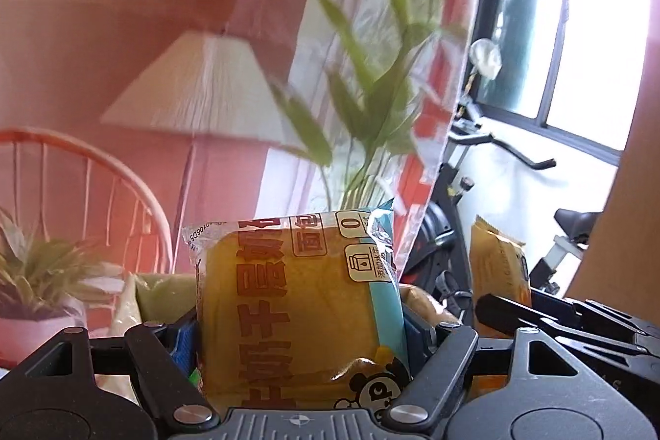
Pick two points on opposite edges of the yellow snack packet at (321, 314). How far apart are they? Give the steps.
Physical span ≈ 6.8 cm
Opposite edges: (200, 325), (401, 307)
Span in pixels = √((401 − 200)² + (325 − 307)²) = 202 px
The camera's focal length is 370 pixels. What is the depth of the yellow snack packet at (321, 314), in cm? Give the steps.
Depth = focal length × physical span ÷ span in pixels = 370 × 6.8 ÷ 202 = 12.5 cm
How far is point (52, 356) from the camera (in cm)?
7.5
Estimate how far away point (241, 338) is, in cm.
11.3
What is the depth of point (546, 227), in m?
1.108
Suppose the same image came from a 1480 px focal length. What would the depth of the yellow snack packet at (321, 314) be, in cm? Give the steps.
Depth = focal length × physical span ÷ span in pixels = 1480 × 6.8 ÷ 202 = 49.8 cm
